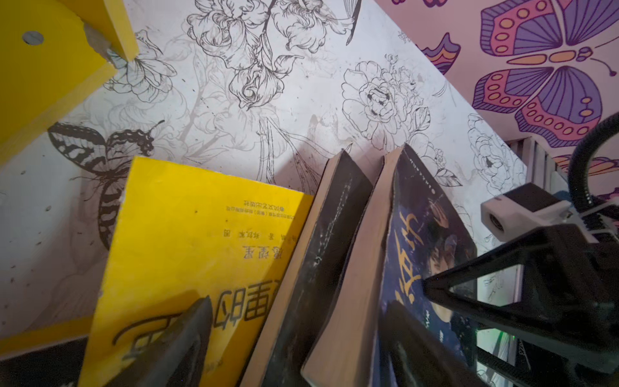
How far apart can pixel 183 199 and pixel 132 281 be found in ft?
0.123

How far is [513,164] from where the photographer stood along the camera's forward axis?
0.340 meters

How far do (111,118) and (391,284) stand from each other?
21.3cm

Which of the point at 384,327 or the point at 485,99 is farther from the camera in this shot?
the point at 485,99

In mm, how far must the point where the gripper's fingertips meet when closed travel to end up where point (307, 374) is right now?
37

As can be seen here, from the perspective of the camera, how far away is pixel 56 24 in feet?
0.471

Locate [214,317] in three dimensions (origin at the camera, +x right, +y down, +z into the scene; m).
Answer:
(-0.040, 0.058, 0.106)

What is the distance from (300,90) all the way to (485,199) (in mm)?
284

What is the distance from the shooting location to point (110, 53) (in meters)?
0.159

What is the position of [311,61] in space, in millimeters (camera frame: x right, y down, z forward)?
(15, -130, 236)

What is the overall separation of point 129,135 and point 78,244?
0.238 ft

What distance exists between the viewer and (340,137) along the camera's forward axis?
22.7 cm

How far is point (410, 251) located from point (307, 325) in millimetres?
88

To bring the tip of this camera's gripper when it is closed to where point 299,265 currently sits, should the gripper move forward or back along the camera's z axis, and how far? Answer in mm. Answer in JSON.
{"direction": "forward", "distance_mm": 33}

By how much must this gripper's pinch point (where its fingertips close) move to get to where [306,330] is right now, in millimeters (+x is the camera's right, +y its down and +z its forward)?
(6, 22, 26)

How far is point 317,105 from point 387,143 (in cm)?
9.2

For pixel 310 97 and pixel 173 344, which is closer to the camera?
pixel 173 344

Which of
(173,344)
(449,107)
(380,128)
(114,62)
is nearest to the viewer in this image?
(173,344)

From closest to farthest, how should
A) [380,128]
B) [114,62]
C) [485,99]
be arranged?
[114,62] < [380,128] < [485,99]

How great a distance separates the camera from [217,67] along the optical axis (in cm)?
19.3

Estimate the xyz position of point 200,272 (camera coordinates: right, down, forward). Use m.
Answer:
(-0.047, 0.038, 0.106)

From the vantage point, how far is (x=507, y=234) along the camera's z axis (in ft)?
0.655

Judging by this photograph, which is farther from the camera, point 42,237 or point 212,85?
point 212,85

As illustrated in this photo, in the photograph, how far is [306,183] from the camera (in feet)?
0.657

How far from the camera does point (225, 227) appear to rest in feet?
0.383

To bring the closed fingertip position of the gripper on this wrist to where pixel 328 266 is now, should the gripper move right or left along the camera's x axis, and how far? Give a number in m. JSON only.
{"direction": "right", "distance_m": 0.021}

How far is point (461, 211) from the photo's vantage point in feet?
0.889
